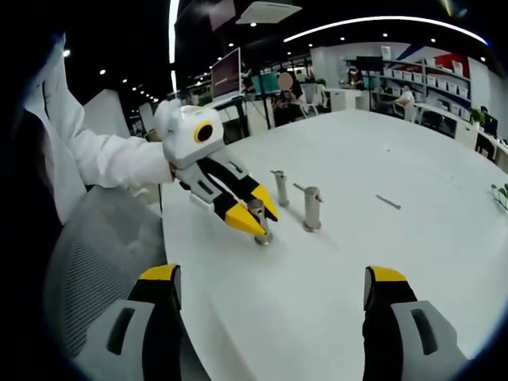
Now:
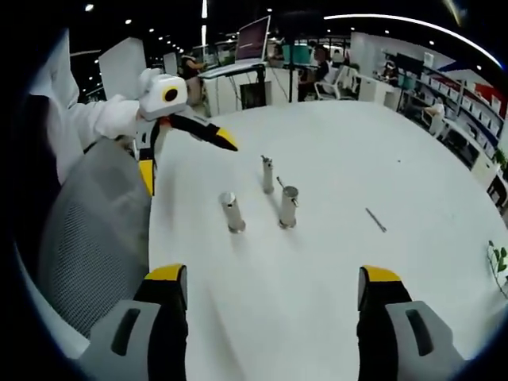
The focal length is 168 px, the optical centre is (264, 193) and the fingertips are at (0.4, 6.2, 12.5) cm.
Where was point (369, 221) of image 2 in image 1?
[383, 205]
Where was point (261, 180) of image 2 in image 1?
[275, 195]
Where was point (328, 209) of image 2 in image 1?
[344, 205]
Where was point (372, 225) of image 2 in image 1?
[386, 207]
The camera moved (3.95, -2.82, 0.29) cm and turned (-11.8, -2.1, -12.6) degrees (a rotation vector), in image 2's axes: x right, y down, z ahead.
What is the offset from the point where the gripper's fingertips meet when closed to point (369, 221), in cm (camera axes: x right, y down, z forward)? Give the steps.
Match in image 1: (383, 205)
Lens distortion: too large to triangulate
Depth ≈ 22.7 cm
Right of the camera ≈ 16.6 cm
Down from the camera ≈ 4.4 cm
Offset = (right, down, depth) - fingertips = (16.6, 4.4, 22.7) - (0.4, 6.2, 12.5) = (16.2, -1.8, 10.2) cm
Is that point where the fingertips would close? no
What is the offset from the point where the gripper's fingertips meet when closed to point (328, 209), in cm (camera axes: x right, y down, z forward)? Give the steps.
Match in image 1: (344, 205)
Lens distortion: too large to triangulate
Depth ≈ 25.1 cm
Right of the camera ≈ 10.0 cm
Down from the camera ≈ 2.4 cm
Offset = (right, down, depth) - fingertips = (10.0, 2.4, 25.1) - (0.4, 6.2, 12.5) = (9.6, -3.8, 12.6) cm
Is that point where the fingertips would close? no
